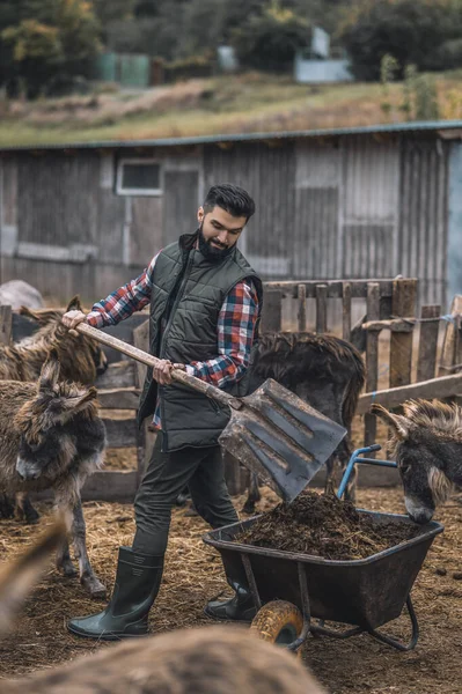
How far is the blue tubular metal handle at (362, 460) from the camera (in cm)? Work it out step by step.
Endpoints: (336, 495), (396, 462)
Real span ≈ 36.1 cm
Span in the image = √((396 - 336)² + (495 - 462)²) = 68 px
Focal length ≈ 980 px
Depth = focal length · real span / span in the image = 980 · 36.1 / 68 = 520.3 cm
